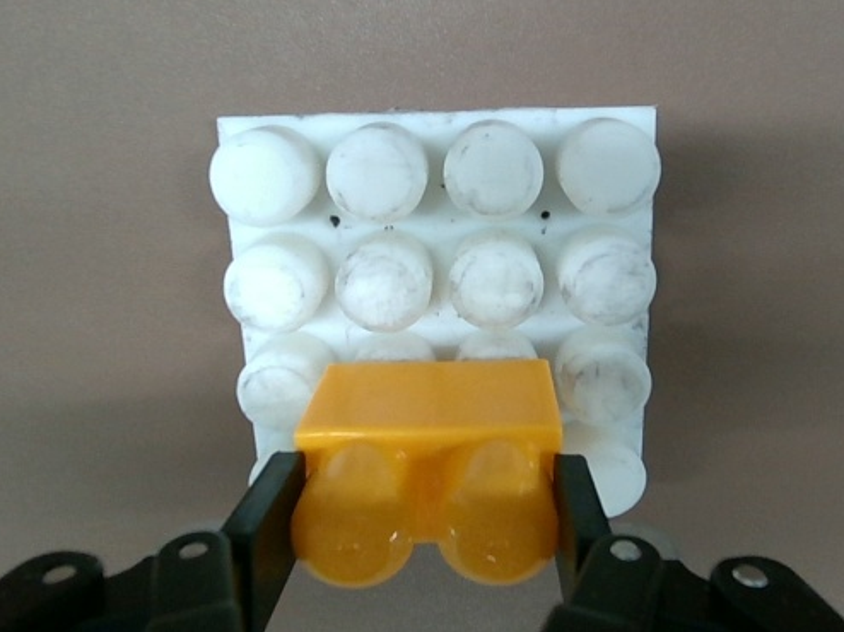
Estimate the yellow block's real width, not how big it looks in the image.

5.4 cm.

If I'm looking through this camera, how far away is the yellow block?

14.8 cm.

